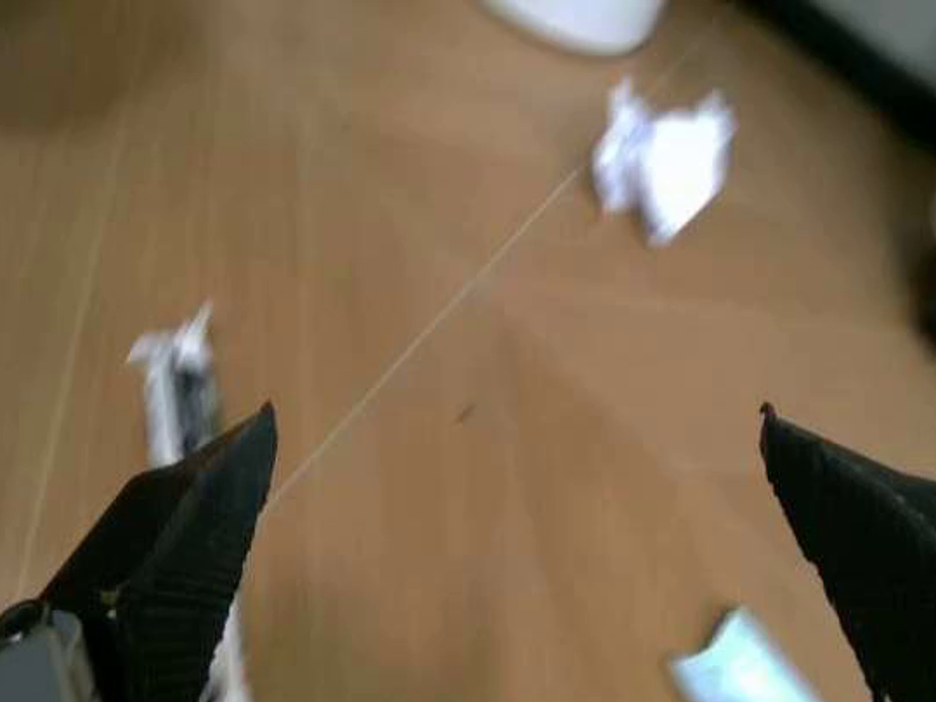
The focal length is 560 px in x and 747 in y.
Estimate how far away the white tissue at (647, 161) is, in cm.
57.7
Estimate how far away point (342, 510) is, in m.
0.351
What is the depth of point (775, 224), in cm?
64.7
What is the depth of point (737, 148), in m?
0.704
